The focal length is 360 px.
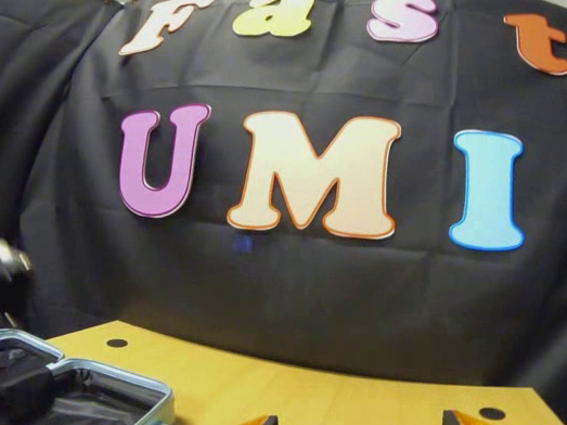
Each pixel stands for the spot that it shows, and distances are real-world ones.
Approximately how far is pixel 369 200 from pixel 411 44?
536 millimetres

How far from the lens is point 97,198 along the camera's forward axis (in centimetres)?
95.4

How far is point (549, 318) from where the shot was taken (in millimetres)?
633

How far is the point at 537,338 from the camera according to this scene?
25.10 inches

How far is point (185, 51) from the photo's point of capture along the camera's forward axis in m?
0.974

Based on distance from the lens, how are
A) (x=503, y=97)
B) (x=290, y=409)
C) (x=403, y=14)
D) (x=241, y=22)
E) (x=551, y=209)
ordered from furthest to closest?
(x=241, y=22) → (x=403, y=14) → (x=503, y=97) → (x=551, y=209) → (x=290, y=409)

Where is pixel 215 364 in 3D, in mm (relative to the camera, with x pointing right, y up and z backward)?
(-179, -395, -739)

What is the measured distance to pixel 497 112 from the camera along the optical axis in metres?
0.738

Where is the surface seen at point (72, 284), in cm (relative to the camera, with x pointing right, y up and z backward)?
(-72.4, -22.7, -98.2)

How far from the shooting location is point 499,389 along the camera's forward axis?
0.604 m

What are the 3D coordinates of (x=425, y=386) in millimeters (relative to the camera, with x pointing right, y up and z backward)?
(317, -457, -657)

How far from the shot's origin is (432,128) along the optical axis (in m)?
0.775

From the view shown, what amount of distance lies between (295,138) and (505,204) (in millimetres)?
538

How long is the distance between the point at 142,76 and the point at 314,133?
2.097ft

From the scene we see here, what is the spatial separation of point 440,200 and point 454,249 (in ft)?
0.447

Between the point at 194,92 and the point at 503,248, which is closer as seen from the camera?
the point at 503,248

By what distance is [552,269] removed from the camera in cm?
63.0

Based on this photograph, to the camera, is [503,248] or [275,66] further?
[275,66]

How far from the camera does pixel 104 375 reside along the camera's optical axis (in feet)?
1.620

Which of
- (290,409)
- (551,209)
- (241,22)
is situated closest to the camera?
(290,409)

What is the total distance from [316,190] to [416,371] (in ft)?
1.803

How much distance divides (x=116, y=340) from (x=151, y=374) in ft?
0.736
